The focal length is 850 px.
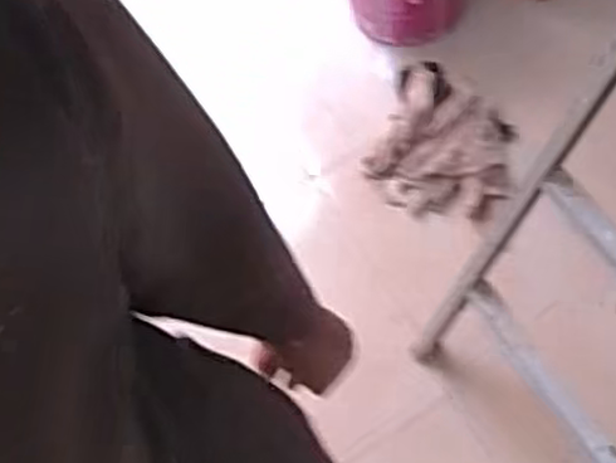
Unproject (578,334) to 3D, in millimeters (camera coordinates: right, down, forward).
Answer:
(457, 174, 1394)

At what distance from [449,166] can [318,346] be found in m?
0.869

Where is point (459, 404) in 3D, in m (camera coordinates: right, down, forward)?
(0.249, 0.280, 1.387)

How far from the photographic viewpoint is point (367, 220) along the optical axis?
1606 millimetres

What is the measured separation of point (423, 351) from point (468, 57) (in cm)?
64.1

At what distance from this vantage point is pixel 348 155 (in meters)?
1.649

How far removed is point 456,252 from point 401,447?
35.8 cm

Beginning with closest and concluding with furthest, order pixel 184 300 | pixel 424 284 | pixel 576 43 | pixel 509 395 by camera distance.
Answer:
1. pixel 184 300
2. pixel 509 395
3. pixel 424 284
4. pixel 576 43

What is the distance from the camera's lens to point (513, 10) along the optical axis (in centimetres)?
171.3

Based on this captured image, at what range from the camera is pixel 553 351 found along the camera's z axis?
1407 millimetres

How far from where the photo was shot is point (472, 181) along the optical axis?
60.70 inches

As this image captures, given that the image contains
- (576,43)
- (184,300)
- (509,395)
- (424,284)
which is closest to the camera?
(184,300)

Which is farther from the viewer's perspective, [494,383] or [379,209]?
[379,209]

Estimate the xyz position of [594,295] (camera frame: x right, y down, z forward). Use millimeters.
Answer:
(482, 109, 1387)

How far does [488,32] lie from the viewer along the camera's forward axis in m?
1.719

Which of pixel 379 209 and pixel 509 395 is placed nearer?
pixel 509 395

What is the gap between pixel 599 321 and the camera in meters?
1.380

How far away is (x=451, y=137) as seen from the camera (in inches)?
61.71

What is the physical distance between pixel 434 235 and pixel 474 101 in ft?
0.884

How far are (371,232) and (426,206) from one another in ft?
0.374

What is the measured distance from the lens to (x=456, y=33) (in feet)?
5.593

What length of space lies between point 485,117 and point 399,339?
443 mm

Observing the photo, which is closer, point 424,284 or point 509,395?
point 509,395
